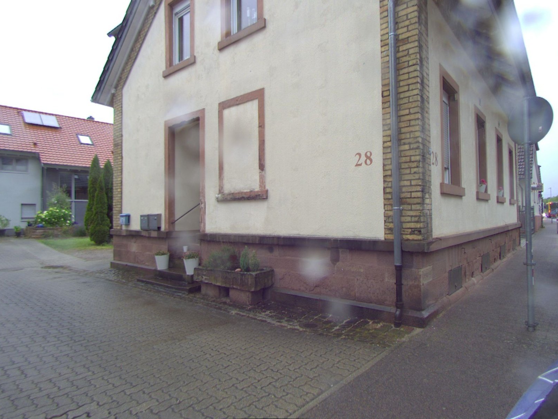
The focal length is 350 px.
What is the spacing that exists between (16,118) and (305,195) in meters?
30.4

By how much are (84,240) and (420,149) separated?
19496 mm

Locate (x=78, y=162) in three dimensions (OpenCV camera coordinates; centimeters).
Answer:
(-1492, -337, 2542)

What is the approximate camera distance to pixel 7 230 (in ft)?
77.5

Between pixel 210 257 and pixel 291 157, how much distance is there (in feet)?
7.85

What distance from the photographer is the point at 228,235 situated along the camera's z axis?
709 centimetres

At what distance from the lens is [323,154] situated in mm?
5771

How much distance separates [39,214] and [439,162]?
23.2 m

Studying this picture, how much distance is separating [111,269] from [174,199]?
3.19m

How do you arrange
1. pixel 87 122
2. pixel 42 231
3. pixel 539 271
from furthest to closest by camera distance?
pixel 87 122 > pixel 42 231 > pixel 539 271

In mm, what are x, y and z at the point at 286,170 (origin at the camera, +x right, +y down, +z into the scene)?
(135, -682, 6271)

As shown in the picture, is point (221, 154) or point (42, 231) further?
point (42, 231)

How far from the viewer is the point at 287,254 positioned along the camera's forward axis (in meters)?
6.20

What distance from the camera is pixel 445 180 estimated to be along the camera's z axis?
5.63m

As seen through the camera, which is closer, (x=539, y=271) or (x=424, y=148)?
(x=424, y=148)

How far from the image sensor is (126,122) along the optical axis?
1018cm

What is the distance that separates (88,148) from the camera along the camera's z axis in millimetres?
27697

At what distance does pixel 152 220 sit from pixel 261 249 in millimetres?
3834

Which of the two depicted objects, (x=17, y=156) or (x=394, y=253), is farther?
(x=17, y=156)

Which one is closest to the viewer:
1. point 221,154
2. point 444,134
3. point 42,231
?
point 444,134

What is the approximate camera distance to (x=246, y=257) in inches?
251

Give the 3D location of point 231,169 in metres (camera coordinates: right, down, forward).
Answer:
(-1.00, -0.80, 7.22)

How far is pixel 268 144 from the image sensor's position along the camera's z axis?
6.54m
